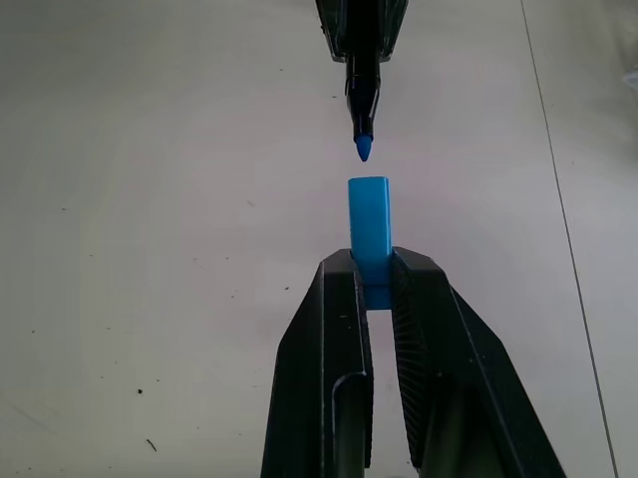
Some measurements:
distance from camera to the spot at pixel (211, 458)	15 centimeters.
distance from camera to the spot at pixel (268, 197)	20 centimeters.
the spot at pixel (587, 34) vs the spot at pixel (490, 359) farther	The spot at pixel (587, 34).
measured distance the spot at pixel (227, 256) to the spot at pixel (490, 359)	14 centimeters.
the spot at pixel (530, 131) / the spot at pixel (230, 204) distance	22 centimeters.
